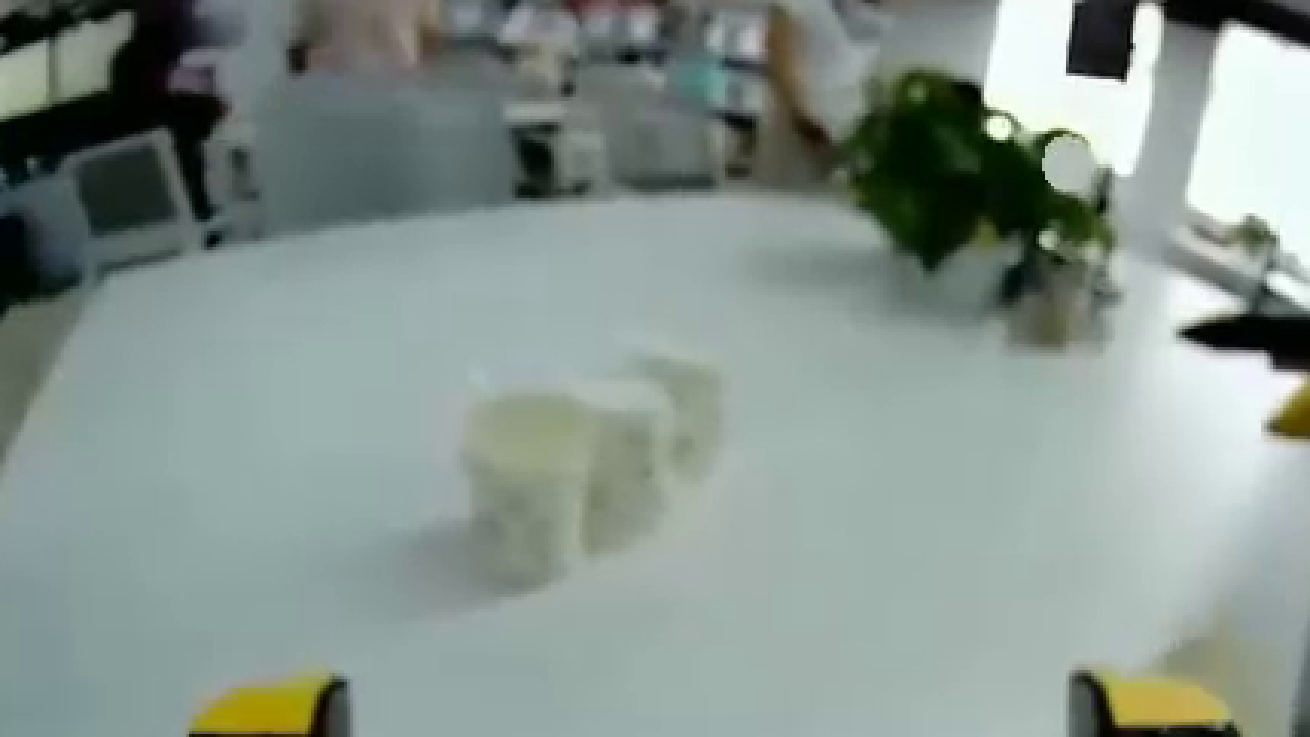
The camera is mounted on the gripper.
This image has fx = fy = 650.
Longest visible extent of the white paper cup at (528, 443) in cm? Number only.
10.2
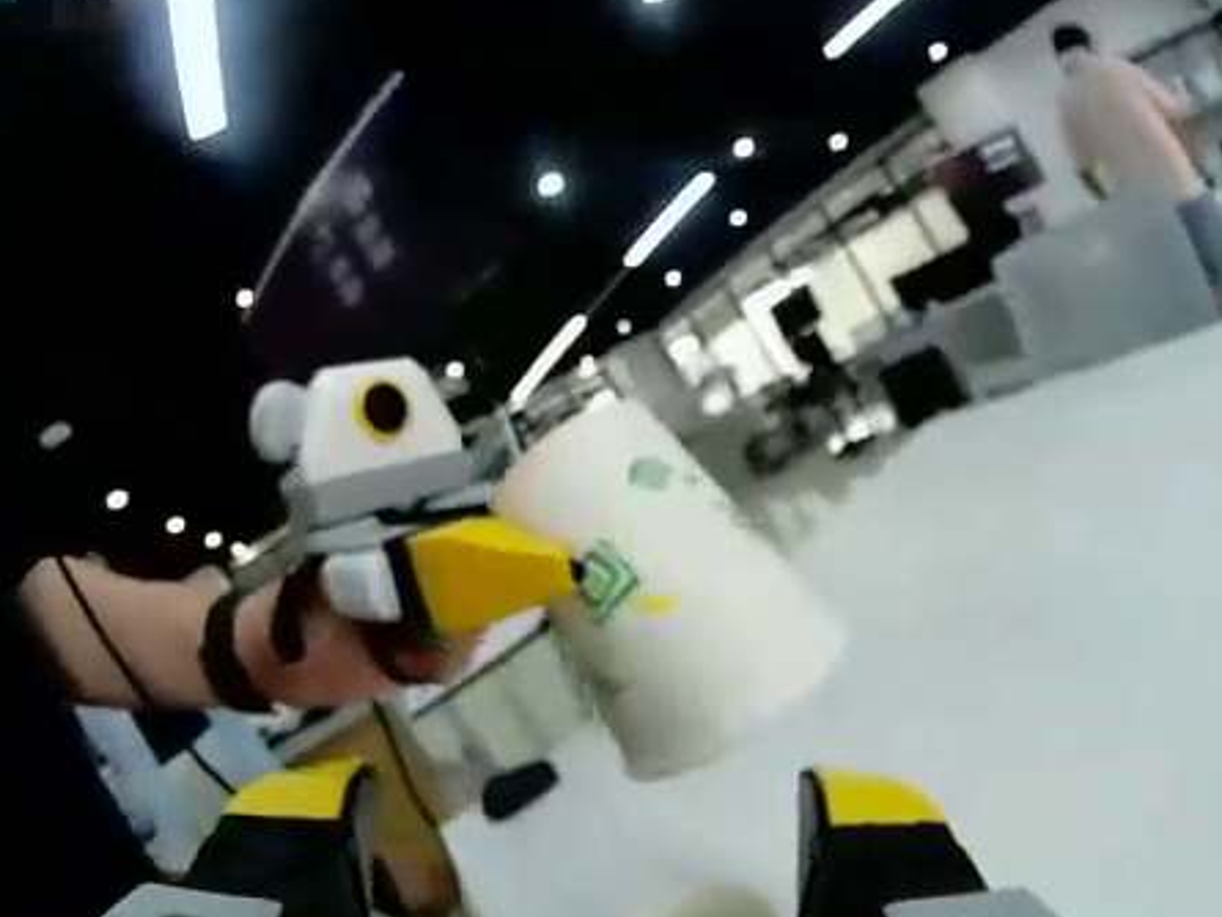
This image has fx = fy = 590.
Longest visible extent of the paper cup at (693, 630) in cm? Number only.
8.1
